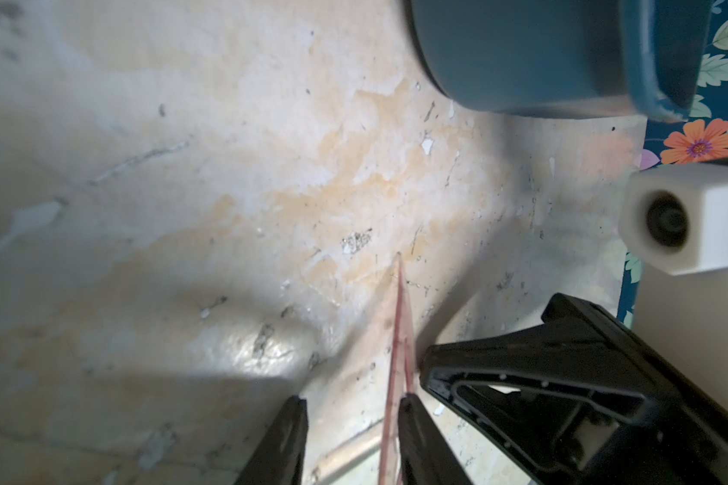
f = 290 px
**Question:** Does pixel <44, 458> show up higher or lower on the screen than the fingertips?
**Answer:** lower

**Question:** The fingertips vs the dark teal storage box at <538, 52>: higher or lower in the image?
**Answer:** lower

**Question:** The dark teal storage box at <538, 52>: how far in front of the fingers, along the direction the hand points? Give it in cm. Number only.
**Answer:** 2.8

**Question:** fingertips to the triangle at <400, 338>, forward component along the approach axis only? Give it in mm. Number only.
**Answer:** 24

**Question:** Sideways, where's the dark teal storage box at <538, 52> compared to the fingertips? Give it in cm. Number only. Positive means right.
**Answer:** 4.9

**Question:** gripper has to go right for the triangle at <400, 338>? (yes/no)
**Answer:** yes

